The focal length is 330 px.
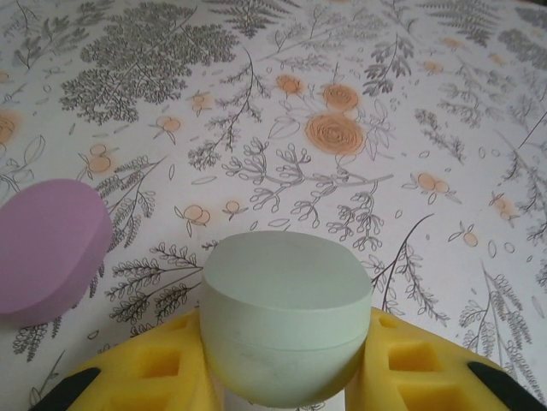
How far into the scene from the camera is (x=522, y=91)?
28.4 centimetres

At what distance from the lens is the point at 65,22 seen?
251 millimetres

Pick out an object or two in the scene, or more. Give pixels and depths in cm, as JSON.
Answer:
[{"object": "mint case", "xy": [286, 318], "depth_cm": 6.0}, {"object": "table", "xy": [342, 128], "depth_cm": 22.3}, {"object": "pink case", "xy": [47, 248], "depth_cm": 12.4}]

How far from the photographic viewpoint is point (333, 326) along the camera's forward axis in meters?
0.062

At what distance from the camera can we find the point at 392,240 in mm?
177

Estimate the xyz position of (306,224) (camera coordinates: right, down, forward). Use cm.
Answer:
(1.6, 1.0, 17.6)

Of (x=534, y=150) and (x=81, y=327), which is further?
(x=534, y=150)

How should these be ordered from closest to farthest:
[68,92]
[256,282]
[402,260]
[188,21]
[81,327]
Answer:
[256,282]
[81,327]
[402,260]
[68,92]
[188,21]

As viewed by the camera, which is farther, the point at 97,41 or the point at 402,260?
the point at 97,41

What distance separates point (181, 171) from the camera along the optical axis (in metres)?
0.185

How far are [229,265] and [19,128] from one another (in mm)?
184

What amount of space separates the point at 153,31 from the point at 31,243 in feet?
0.669

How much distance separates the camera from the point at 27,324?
124 millimetres

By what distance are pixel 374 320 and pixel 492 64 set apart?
32.7 cm

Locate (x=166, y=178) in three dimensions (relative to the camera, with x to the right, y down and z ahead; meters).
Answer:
(-0.060, -0.015, 0.180)

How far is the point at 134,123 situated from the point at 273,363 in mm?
181

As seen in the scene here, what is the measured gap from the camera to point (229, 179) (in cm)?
18.6

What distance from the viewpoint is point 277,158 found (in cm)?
20.0
